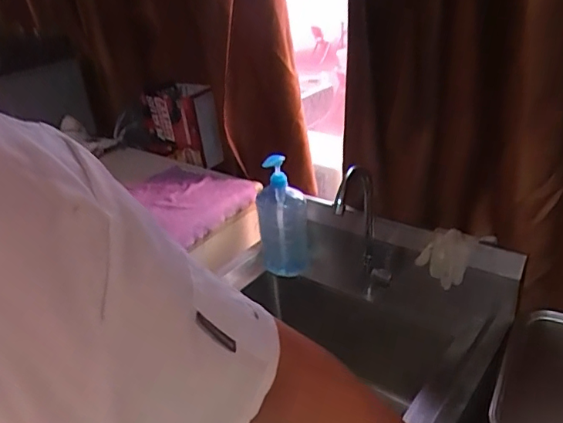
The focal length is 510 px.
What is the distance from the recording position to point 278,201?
1091 mm

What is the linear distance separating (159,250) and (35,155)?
0.309 feet

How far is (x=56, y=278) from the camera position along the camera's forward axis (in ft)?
0.78

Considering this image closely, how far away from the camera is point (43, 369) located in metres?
0.23

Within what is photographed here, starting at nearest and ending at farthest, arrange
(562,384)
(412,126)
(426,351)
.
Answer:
(562,384) → (426,351) → (412,126)

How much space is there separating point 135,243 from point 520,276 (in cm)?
79.1

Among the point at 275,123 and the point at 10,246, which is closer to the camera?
the point at 10,246

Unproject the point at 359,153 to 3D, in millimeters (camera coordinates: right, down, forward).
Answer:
(193, -145, 1266)

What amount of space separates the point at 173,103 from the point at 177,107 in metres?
0.02

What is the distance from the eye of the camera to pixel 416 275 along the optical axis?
39.61 inches

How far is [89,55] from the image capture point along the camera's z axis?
1.73m

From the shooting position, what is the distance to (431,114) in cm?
105.7

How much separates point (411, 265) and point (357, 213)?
0.15 m

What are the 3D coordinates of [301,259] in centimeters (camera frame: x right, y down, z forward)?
(4.6, 10.9, 114.9)

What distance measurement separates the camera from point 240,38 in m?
1.22

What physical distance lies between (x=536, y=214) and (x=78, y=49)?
152.9 cm

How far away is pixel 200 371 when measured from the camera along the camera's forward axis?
345mm

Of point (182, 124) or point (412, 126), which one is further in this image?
point (182, 124)

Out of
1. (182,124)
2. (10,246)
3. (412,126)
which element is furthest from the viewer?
(182,124)

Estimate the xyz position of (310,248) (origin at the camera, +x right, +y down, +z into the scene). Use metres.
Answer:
(0.065, 0.084, 1.142)

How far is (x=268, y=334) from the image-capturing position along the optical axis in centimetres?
41.4

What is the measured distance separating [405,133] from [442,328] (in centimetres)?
43.9
